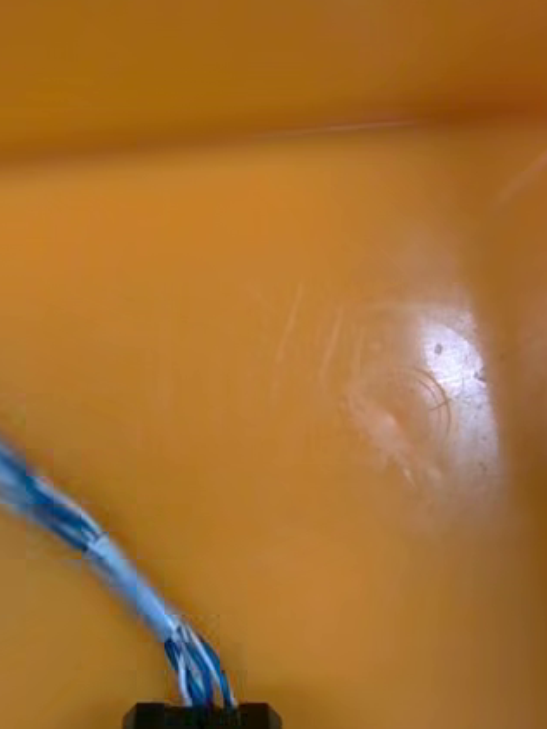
By my estimate, the spot at (312, 383) is 12.2 cm from the camera.
Along the camera's viewing axis, the spot at (546, 219) is 13.6 cm out.
The estimated depth of the spot at (345, 336) from the camera is 12.5 cm.
Taking depth into account, the spot at (54, 257) and the spot at (312, 383) are 5.1 cm apart.
The spot at (489, 620) appears at a camera distance of 11.9 cm.
Along the camera's viewing axis, the spot at (506, 322) is 13.0 cm out.
